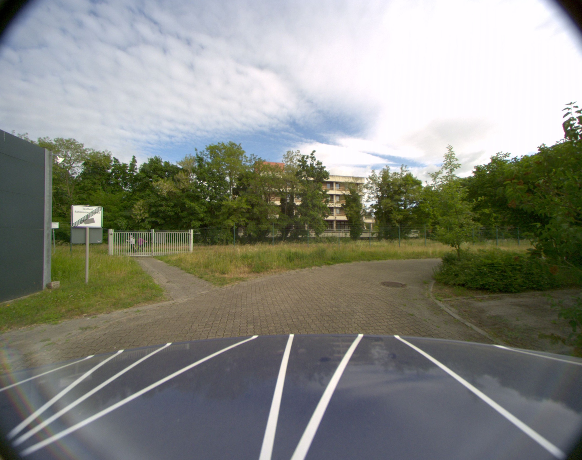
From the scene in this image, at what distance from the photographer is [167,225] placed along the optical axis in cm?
2605

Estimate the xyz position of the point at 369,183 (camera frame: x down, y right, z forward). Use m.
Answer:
(-8.68, 13.76, 36.60)

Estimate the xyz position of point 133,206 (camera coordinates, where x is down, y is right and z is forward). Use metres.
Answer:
(-3.16, -19.77, 25.49)

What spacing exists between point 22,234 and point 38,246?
0.43m

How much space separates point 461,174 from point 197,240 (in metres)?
30.3

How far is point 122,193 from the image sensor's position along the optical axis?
2484cm

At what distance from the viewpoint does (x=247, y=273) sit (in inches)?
318

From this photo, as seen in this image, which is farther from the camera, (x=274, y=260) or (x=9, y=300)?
(x=274, y=260)

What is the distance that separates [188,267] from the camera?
995 centimetres

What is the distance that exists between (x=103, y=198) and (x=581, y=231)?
33.3 meters

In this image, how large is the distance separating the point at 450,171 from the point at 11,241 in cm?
1165

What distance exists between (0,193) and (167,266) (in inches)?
283

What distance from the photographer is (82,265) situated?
7.33 meters

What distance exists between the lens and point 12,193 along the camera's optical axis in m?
4.62

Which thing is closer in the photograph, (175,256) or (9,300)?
(9,300)

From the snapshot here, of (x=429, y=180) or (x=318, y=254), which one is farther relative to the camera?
(x=318, y=254)

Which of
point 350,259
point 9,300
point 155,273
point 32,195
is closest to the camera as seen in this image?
point 9,300

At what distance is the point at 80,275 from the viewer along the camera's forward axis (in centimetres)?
678

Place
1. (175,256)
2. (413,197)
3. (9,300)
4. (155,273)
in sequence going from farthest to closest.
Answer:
(413,197) > (175,256) > (155,273) > (9,300)

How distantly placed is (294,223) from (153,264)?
15.5 m

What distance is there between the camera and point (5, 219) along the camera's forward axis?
4.52 metres

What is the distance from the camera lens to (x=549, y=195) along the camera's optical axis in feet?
8.82

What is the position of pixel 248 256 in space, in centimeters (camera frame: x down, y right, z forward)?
(120, -216, 1002)
